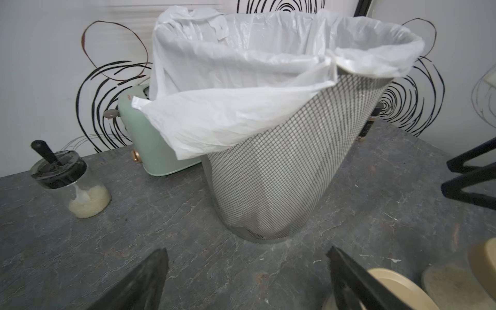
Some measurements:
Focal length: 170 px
Operator: What about the lid near x=54, y=176, within 9 inches of the jaw tips?
Robot: no
